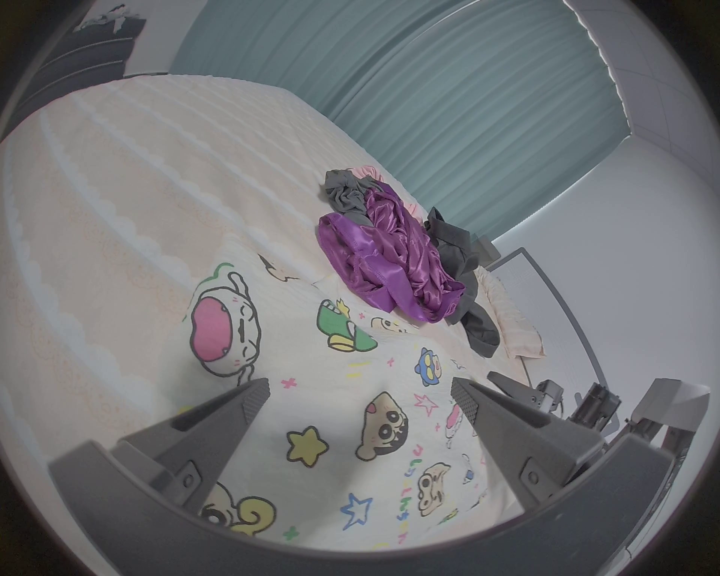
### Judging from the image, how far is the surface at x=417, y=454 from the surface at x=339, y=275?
Roughly 18 cm.

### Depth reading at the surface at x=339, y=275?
Roughly 22 cm.

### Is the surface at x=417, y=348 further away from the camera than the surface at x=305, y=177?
No.

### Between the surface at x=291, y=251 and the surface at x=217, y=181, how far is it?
Roughly 12 cm.

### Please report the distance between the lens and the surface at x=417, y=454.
Roughly 11 cm.

